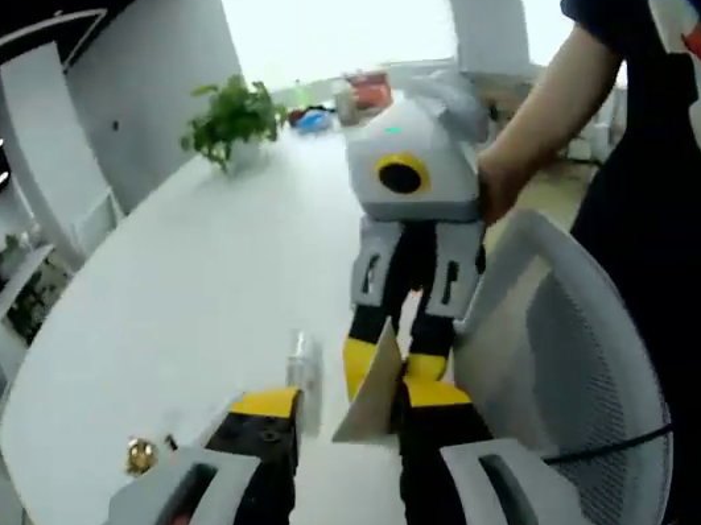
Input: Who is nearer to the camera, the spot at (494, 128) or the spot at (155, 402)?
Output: The spot at (155, 402)
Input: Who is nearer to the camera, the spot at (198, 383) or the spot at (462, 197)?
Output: The spot at (462, 197)
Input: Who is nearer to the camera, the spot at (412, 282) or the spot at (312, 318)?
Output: The spot at (412, 282)
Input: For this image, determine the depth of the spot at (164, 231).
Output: About 70.5 centimeters
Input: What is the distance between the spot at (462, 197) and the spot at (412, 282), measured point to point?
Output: About 8.8 centimeters
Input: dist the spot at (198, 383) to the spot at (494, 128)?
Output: About 230.4 centimeters
